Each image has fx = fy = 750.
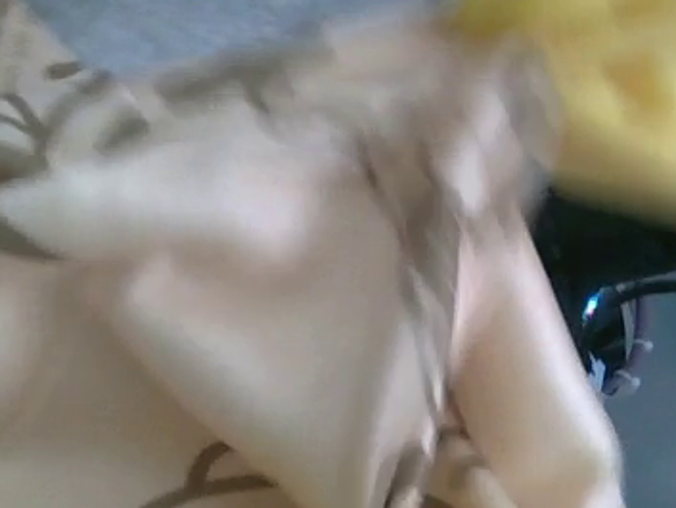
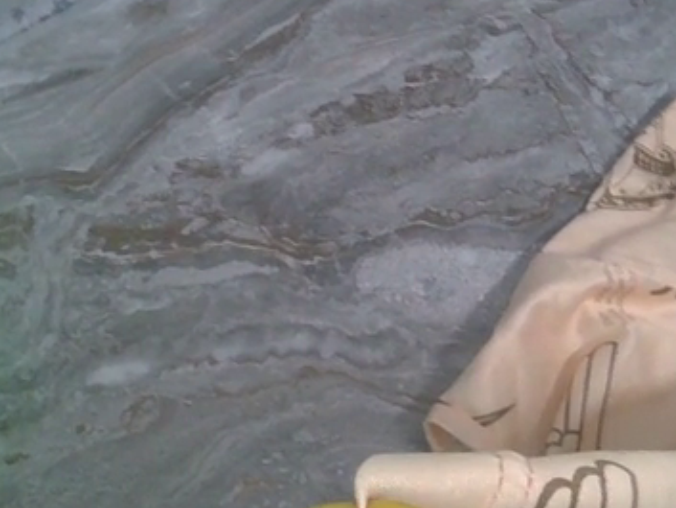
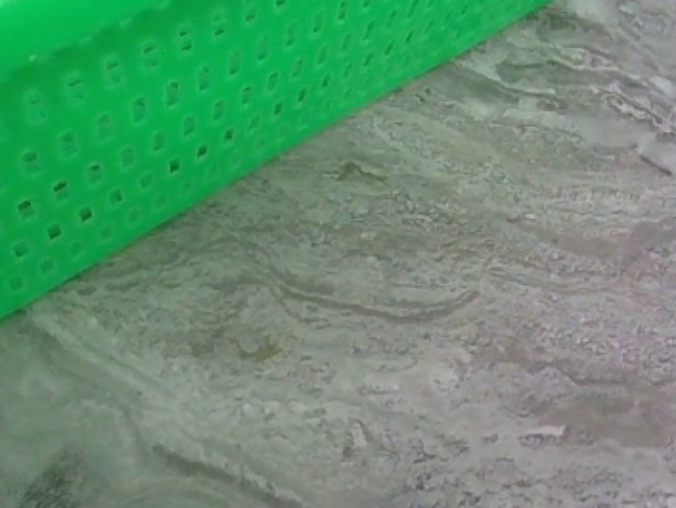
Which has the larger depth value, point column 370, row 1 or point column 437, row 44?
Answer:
That's point column 437, row 44.
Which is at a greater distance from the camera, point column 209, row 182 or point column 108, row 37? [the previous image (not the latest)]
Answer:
Point column 108, row 37, by depth.
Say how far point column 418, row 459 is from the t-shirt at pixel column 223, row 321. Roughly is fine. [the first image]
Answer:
Roughly 1 inch.
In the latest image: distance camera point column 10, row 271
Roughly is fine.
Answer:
I'd estimate 6 inches.
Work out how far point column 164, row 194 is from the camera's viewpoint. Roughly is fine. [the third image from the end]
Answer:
Maybe 3 inches.
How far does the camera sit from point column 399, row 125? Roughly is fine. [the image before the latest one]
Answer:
I'd say 19 inches.
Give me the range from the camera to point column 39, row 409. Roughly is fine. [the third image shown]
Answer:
About 6 inches from the camera.
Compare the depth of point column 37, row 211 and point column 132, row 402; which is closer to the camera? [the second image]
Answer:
Going with point column 132, row 402.
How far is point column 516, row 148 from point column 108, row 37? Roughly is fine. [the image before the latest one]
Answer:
I get 11 inches.
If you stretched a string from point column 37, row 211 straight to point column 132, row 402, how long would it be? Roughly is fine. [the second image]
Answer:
About 6 inches.
